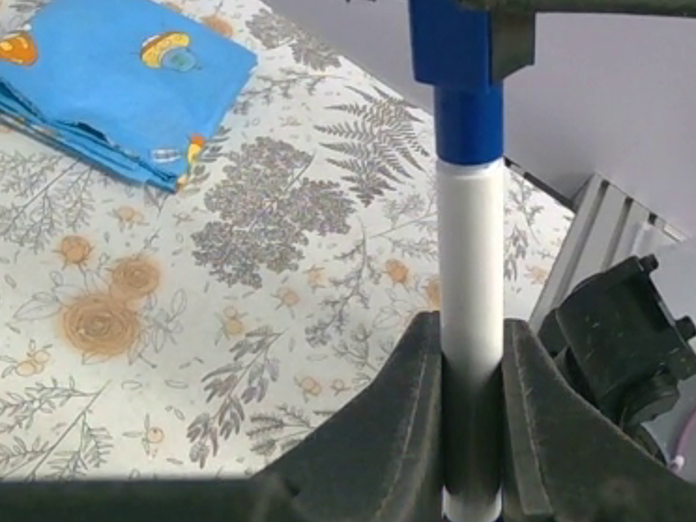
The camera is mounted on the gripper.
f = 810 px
Q1. How far into the scene is the surface at x=107, y=64, counting from the camera? (Unit: cm) Number only.
A1. 61.5

Q2. Please tell me the depth of the surface at x=311, y=328 as seen from the camera. (Unit: cm) Number only.
A2. 55.4

Q3. Give the 3D distance separating the surface at x=107, y=64 and the surface at x=644, y=38. (Unit: cm) Number only.
A3. 44.7

Q4. i need the depth for the surface at x=620, y=375
(Unit: cm) Number only.
A4. 45.2

Q5. i need the depth for the surface at x=425, y=483
(Unit: cm) Number only.
A5. 9.2

Q6. Can you tell how far the surface at x=152, y=161 is from the camera? (Unit: cm) Number only.
A6. 57.8

Q7. Is the surface at x=62, y=341 nearer the camera than the surface at x=644, y=38 is?
A7. Yes

